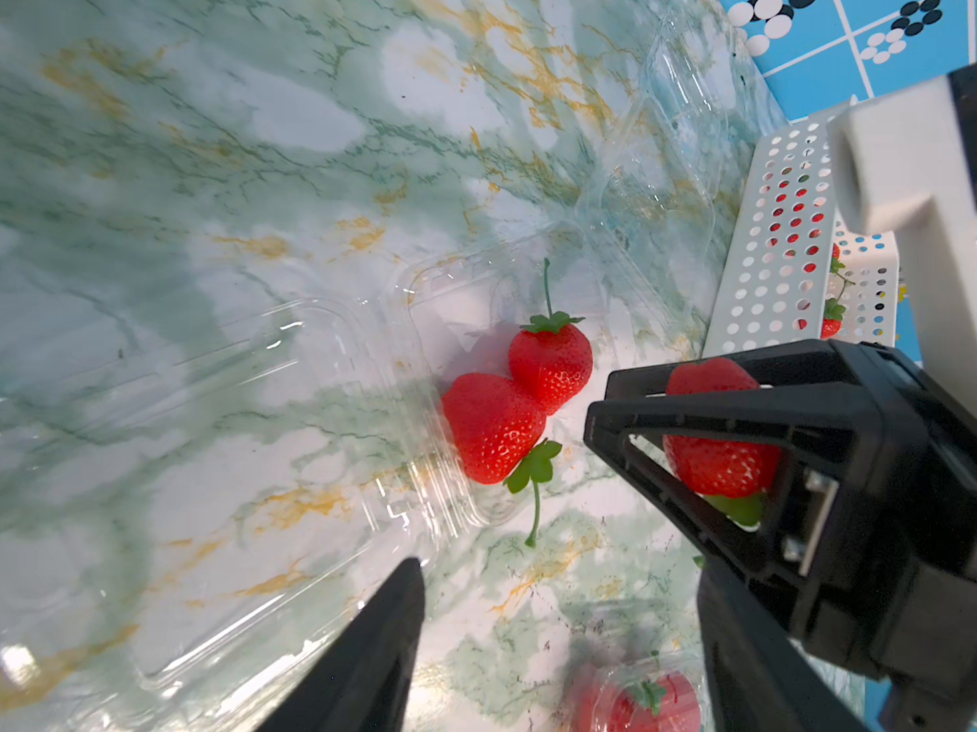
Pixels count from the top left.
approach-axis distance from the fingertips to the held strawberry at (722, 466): 3.8 cm.
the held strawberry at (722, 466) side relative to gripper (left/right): Right.
